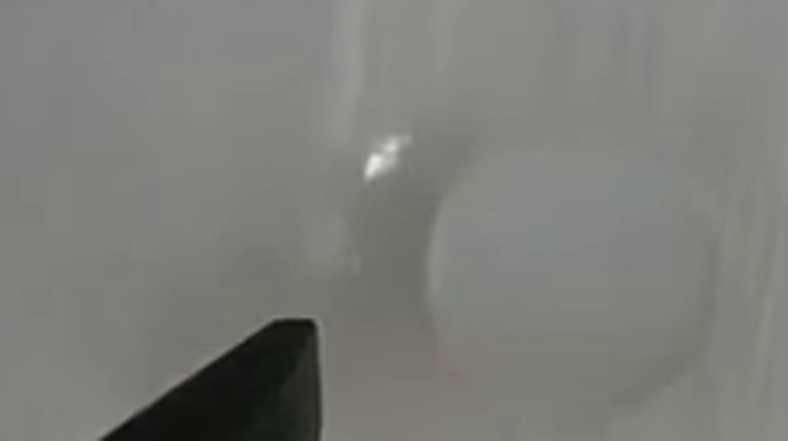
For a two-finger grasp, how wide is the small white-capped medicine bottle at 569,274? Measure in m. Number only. 0.035
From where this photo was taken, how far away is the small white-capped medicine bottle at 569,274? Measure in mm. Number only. 140
